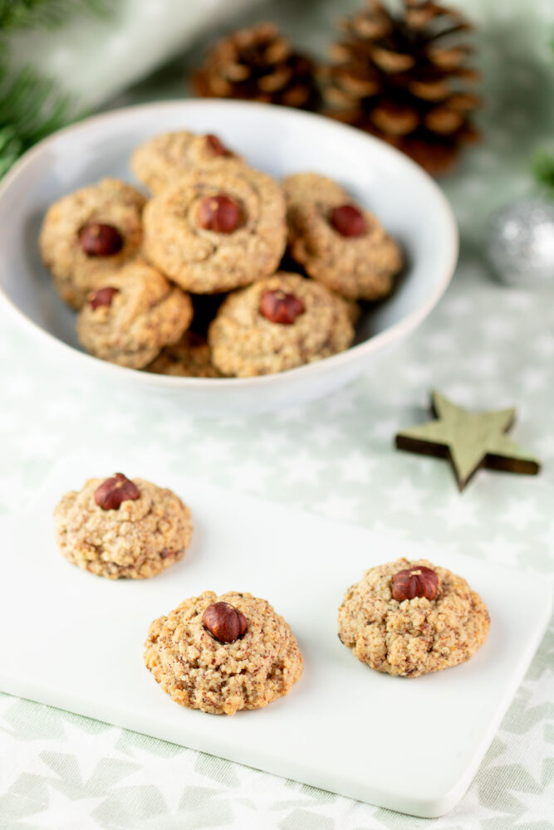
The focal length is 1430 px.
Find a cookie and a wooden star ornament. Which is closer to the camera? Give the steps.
Cookie: pixel (226, 659), depth ≈ 38.9 cm
Wooden star ornament: pixel (468, 440), depth ≈ 47.4 cm
Compare the depths: 38.9 < 47.4
Closer to the camera: cookie
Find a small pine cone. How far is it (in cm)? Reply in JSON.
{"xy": [257, 70], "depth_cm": 59.6}
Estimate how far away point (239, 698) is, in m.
0.39
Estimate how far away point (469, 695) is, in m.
0.39
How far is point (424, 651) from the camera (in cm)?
39.5
